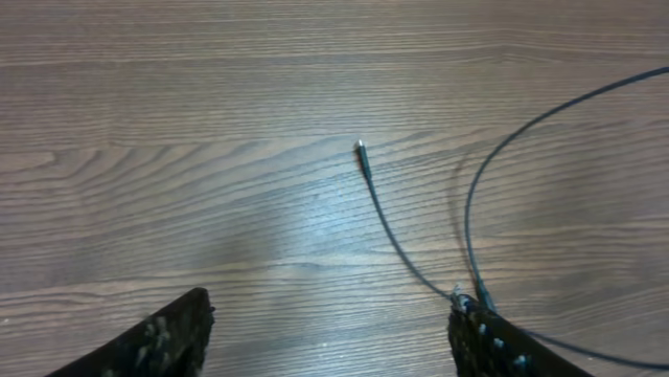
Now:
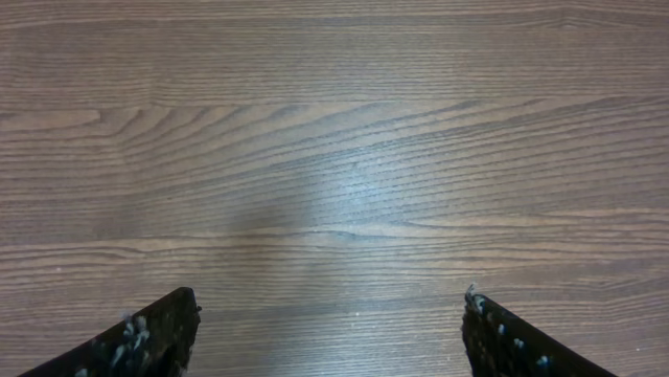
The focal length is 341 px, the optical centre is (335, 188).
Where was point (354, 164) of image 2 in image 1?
[316, 196]
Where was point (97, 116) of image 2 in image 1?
[52, 158]
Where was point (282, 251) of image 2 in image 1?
[248, 286]
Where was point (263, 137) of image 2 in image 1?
[225, 173]
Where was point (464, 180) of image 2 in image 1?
[421, 207]
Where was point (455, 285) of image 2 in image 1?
[418, 309]
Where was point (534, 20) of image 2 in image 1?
[476, 56]
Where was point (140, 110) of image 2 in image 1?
[98, 151]
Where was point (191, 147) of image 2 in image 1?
[152, 186]
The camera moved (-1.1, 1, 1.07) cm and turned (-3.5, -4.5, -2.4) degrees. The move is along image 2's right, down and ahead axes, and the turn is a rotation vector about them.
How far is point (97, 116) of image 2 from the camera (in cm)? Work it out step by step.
Same point in image 1: (52, 158)
Lens distortion: small
With the camera's turn undone = (52, 158) rotated by (3.5, 4.5, 2.4) degrees = (94, 129)
Shift in y = 129 − 116 = 13 px
Pixels from centre = 129 − 188 = -59 px
Depth = (focal length × move down − pixels from centre × move ahead) ÷ shift = (341 × 1 − (-59) × 1.07) ÷ 13 = (341 − (-63.13)) ÷ 13 = 404.13 ÷ 13 = 31.1 cm
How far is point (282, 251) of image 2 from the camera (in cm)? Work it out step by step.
Same point in image 1: (248, 286)
Lens distortion: small
With the camera's turn undone = (248, 286) rotated by (3.5, 4.5, 2.4) degrees = (274, 259)
Shift in x = 274 − 282 = -8 px, too small to triangulate
Depth by eye ≈ 32.1 cm
